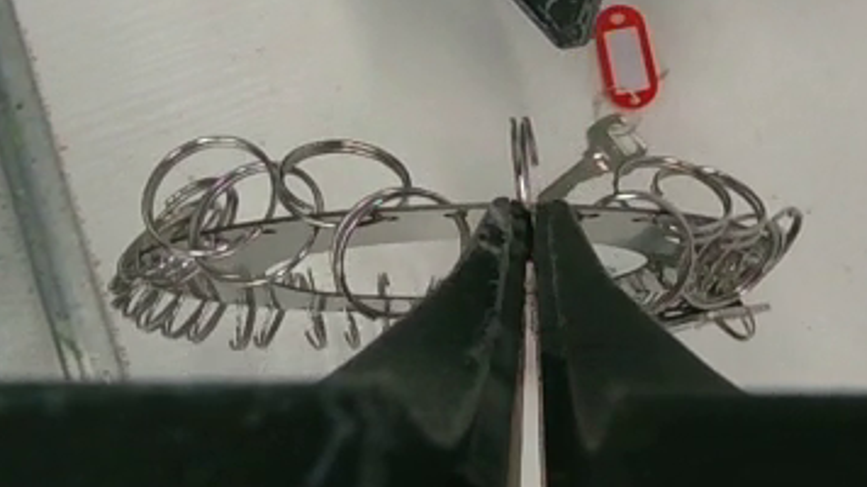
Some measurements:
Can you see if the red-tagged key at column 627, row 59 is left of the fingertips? nope
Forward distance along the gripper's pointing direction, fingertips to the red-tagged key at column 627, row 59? around 19.1 cm
